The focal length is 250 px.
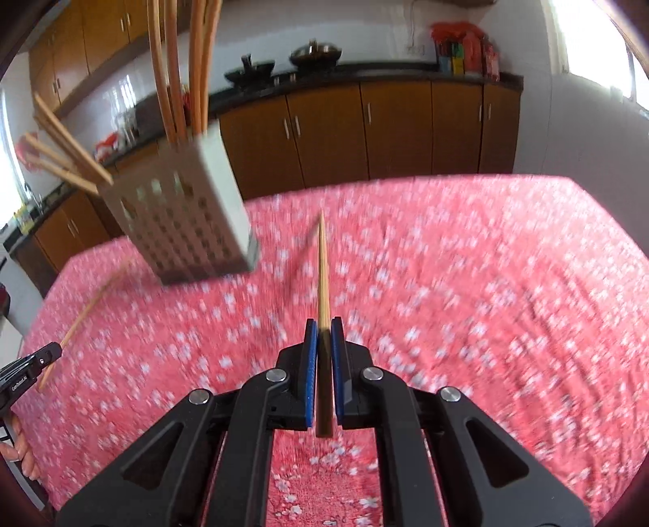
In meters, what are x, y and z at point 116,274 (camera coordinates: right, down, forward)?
(-0.331, 0.017, 0.297)

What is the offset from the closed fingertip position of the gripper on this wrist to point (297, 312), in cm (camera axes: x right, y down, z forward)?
(-2.3, 0.5, 7.8)

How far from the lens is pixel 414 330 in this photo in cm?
17.7

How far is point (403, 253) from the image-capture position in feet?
0.792

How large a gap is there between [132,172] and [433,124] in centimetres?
148.8

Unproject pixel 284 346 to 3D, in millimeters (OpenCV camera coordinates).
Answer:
(-31, 64, 184)

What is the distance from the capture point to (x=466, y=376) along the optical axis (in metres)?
0.141

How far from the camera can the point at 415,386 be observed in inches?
5.69

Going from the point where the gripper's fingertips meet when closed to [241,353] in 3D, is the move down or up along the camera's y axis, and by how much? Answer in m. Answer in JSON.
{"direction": "down", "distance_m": 0.035}

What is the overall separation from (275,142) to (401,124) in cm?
69.6

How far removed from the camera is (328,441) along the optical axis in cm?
12.7

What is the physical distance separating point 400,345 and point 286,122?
4.148ft

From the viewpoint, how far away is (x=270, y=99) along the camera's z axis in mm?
1039

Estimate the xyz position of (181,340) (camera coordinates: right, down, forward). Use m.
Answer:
(-0.133, 0.071, 0.198)

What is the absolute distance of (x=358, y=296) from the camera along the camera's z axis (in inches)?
8.26

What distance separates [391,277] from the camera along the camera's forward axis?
220 millimetres

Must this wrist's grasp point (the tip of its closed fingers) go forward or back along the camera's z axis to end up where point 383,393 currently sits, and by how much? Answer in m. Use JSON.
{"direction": "back", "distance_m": 0.064}

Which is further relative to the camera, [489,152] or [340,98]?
[489,152]

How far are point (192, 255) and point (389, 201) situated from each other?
0.805 feet

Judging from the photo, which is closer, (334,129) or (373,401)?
(373,401)

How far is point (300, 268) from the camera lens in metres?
0.246

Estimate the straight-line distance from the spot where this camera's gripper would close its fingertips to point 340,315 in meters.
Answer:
0.070

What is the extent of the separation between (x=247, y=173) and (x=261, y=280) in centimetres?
123.0

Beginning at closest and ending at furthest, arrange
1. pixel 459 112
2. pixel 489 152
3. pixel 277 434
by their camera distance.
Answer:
pixel 277 434, pixel 459 112, pixel 489 152

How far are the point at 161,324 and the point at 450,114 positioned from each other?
1.600 metres

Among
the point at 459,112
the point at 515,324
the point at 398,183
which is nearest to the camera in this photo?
the point at 515,324

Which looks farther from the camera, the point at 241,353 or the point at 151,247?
the point at 151,247
